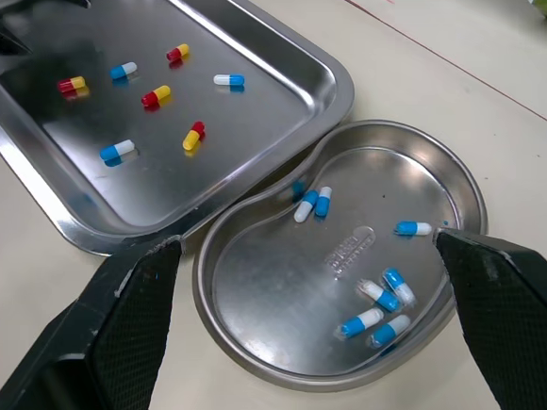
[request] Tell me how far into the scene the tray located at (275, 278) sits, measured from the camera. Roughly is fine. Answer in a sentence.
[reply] The distance between the lens and the tray located at (275, 278) is 199 mm.
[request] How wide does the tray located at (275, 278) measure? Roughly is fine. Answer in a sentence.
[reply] From the image, the width of the tray located at (275, 278) is estimated at 111 mm.
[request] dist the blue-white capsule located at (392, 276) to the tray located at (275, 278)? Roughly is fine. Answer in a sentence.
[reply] A string stretched from the blue-white capsule located at (392, 276) to the tray located at (275, 278) would measure 63 mm.
